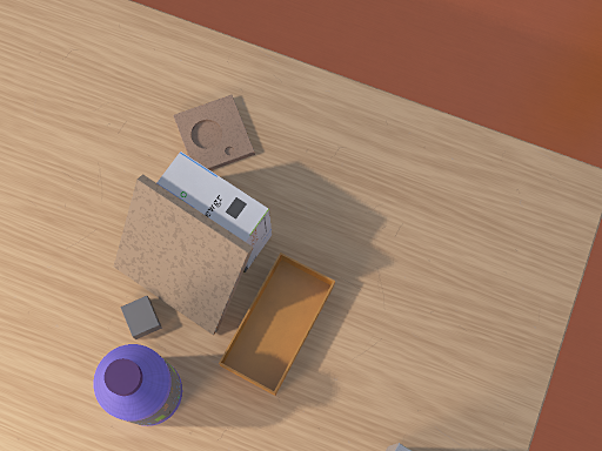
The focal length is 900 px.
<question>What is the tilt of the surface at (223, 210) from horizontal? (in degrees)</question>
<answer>0°</answer>
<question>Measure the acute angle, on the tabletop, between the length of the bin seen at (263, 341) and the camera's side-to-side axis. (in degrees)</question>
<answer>62°</answer>
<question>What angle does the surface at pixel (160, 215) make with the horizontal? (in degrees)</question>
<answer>57°</answer>
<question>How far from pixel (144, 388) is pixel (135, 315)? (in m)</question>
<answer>0.130 m</answer>
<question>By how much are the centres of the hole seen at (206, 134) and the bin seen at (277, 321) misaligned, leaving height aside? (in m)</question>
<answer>0.214 m</answer>
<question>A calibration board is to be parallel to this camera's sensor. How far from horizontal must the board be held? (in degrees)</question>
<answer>16°</answer>
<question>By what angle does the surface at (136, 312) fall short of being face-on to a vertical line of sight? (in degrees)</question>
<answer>0°</answer>
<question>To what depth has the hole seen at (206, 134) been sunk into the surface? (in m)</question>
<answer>0.006 m</answer>
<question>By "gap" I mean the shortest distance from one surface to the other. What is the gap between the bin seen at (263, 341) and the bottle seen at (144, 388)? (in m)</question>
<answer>0.041 m</answer>
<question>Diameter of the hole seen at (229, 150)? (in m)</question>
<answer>0.010 m</answer>
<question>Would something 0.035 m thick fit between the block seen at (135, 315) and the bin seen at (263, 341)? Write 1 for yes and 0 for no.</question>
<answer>1</answer>
